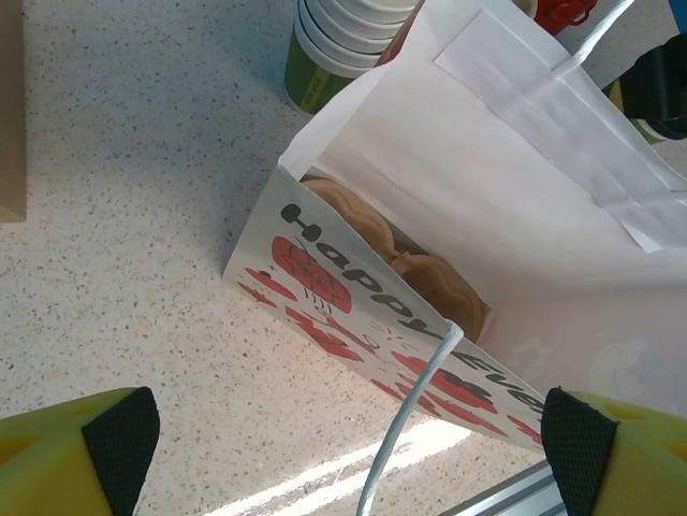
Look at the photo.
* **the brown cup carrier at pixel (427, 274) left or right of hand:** right
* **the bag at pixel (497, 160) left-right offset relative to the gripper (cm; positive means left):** -8.0
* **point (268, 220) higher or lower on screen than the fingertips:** higher
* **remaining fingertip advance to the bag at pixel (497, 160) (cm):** 16.2
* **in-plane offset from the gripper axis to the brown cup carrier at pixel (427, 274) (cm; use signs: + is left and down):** [-6.7, 10.5]
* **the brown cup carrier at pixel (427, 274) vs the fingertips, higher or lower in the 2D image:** higher
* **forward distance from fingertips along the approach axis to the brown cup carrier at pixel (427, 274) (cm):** 25.1
